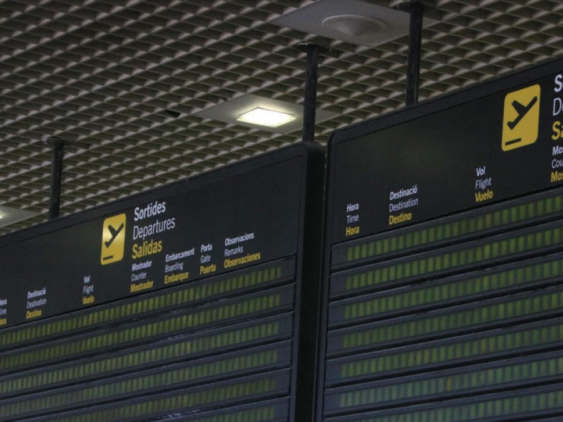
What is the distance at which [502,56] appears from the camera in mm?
7888

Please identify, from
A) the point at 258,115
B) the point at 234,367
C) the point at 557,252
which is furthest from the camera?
the point at 258,115

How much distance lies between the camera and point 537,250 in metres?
5.96

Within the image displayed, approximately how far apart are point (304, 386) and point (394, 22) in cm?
180

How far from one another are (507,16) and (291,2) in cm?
101

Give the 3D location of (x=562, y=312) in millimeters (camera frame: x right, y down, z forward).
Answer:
(1034, 373, 5779)

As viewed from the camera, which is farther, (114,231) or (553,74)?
(114,231)

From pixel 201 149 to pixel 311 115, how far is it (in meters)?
2.09

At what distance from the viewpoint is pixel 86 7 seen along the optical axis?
7780mm

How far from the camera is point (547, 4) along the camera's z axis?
7210mm

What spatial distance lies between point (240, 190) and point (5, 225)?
441 centimetres

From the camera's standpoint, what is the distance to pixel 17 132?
9.55 meters

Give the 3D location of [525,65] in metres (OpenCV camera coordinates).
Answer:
(1.24, -0.74, 8.01)

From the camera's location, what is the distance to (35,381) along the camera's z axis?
8.77 meters

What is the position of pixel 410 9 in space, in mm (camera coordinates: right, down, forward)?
(597, -936, 7309)

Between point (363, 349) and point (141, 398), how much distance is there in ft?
5.53

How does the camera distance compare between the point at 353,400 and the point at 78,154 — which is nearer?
the point at 353,400

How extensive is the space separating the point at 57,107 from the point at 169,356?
1.99 meters

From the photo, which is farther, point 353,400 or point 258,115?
point 258,115

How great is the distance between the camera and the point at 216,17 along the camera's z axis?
772 cm

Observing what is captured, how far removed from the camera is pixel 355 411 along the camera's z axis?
21.7 feet

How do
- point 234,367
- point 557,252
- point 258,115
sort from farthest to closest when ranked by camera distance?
1. point 258,115
2. point 234,367
3. point 557,252

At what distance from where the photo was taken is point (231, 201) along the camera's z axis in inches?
298
